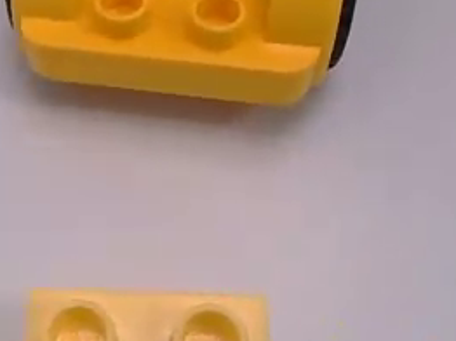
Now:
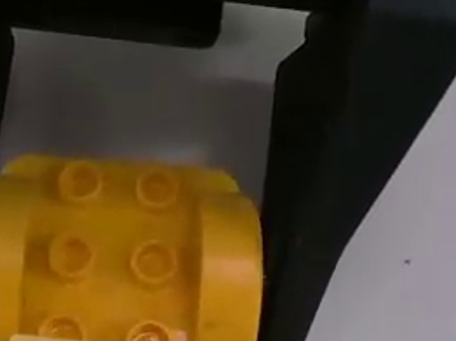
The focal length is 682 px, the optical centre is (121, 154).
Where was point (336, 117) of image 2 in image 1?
moved
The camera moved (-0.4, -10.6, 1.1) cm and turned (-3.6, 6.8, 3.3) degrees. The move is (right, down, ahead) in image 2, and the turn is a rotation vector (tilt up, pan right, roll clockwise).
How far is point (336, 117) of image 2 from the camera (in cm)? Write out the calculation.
Match in image 1: it moved, so can't triangulate
Estimated depth: about 11.0 cm
